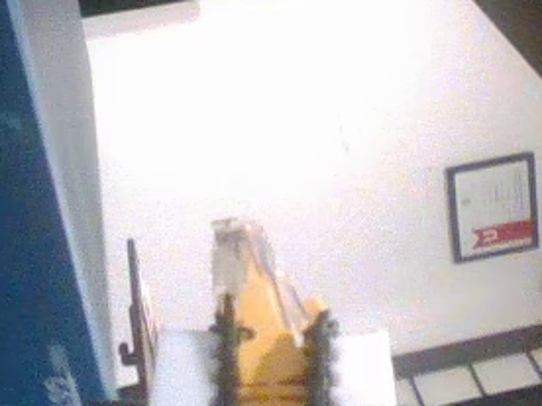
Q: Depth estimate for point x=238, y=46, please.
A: 3.00 meters
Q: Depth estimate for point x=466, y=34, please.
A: 3.08 meters
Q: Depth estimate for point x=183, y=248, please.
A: 3.30 meters
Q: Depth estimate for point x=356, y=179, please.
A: 3.28 meters
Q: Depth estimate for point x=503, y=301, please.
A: 3.60 meters
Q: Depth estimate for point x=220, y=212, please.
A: 3.26 meters
